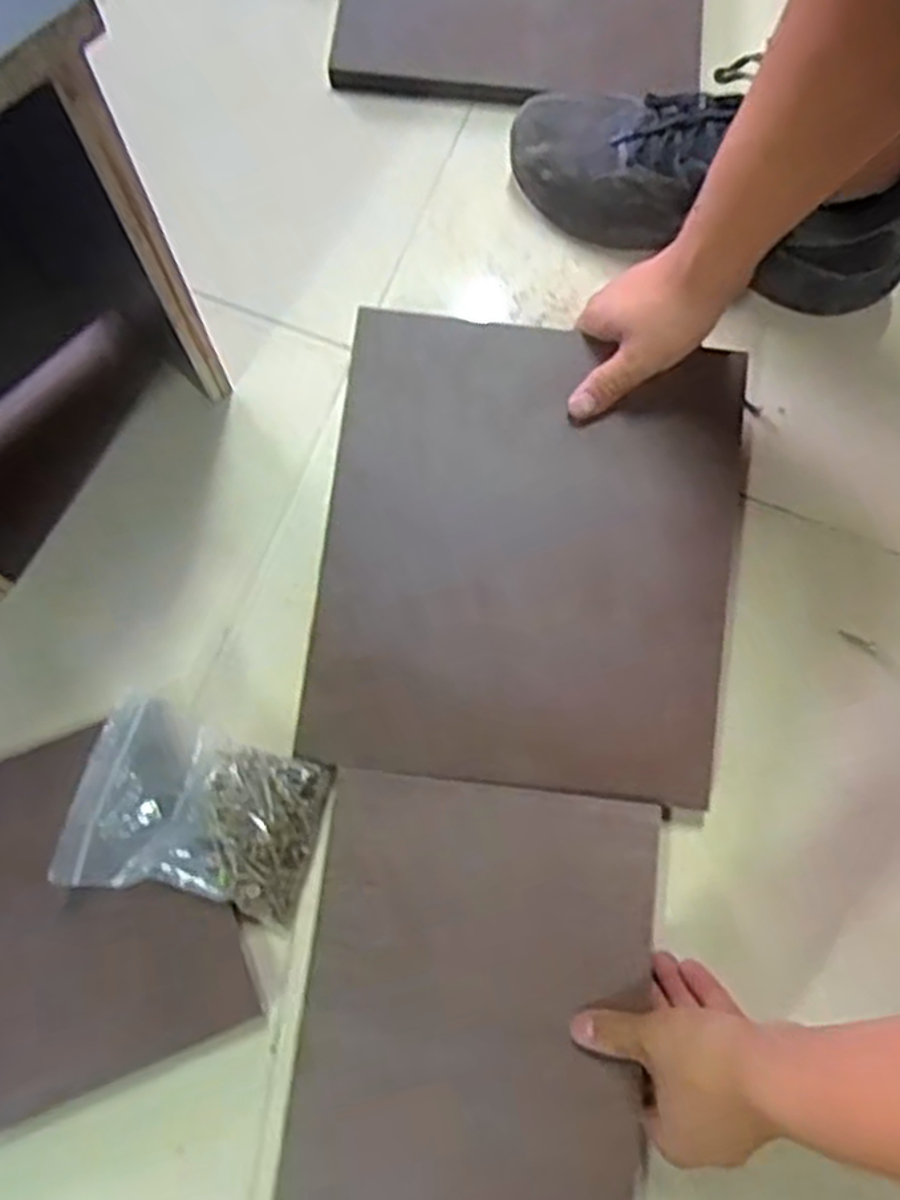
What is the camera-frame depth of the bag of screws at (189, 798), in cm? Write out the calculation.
Edges: (76, 784), (311, 855)
Actual size across the line of sight: about 14.6 cm
Apparent size = sqrt((311 - 76)^2 + (855 - 784)^2) = 245 px
Focal length: about 900 px
Depth = focal length * actual size / apparent size = 900 * 14.6 / 245 = 53.6 cm
